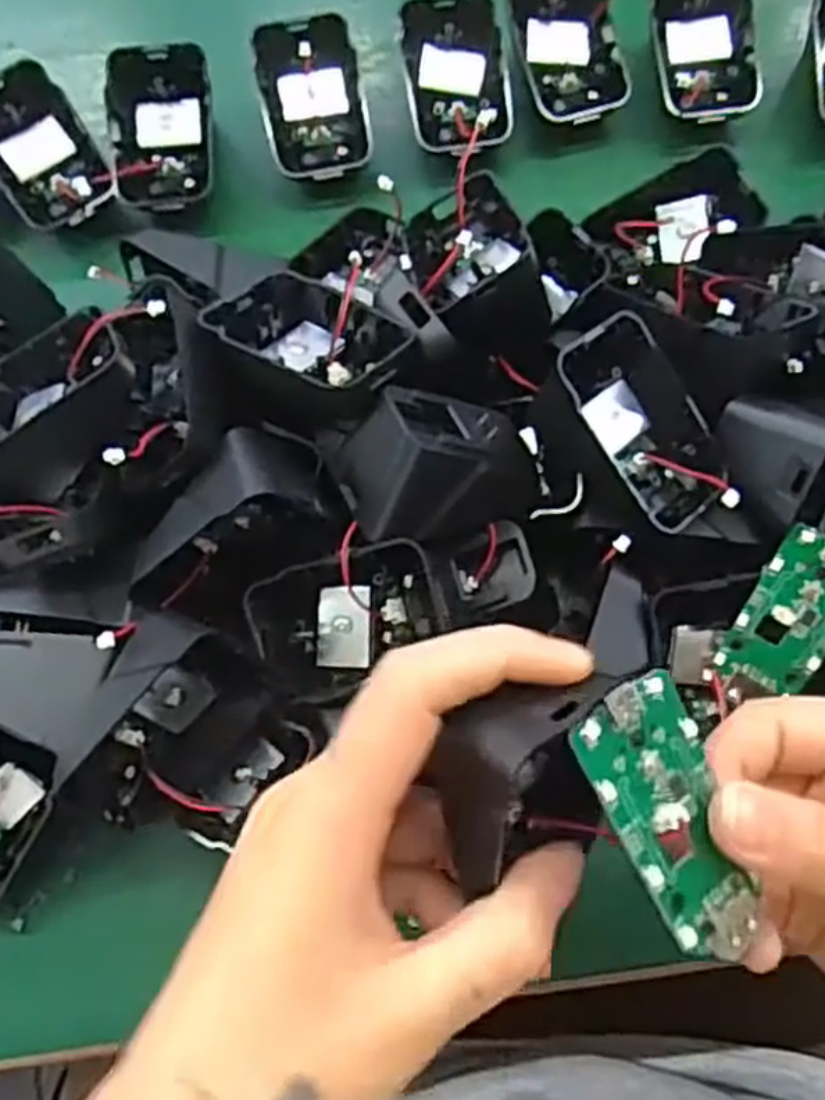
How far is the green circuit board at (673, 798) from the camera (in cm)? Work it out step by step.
Edges: (611, 690), (743, 958)
Real size ≈ 6.9 cm
Size in pixels = √((743 − 611)² + (958 − 690)²) = 299 px
Focal length ≈ 930 px
Depth = focal length × real size ÷ size in pixels = 930 × 6.9 ÷ 299 = 21.5 cm
